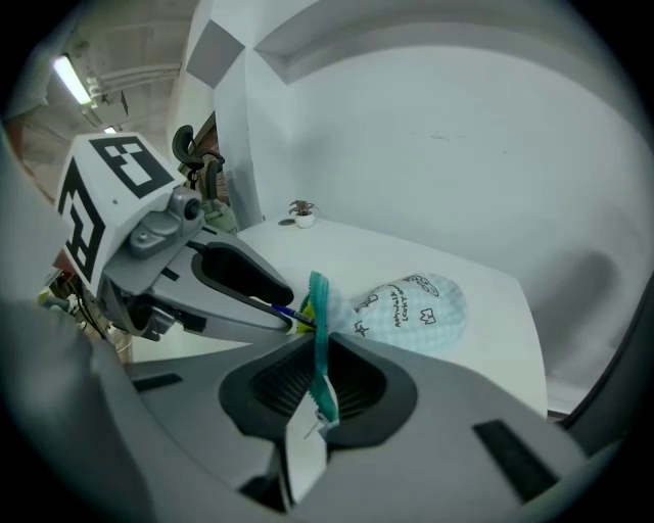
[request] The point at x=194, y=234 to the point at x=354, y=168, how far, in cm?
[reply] 52
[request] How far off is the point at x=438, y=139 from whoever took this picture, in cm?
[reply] 30
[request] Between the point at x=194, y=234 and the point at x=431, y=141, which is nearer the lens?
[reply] point at x=194, y=234
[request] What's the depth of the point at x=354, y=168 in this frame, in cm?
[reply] 49
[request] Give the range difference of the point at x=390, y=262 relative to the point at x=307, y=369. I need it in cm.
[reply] 24
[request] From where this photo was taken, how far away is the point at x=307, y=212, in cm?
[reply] 47
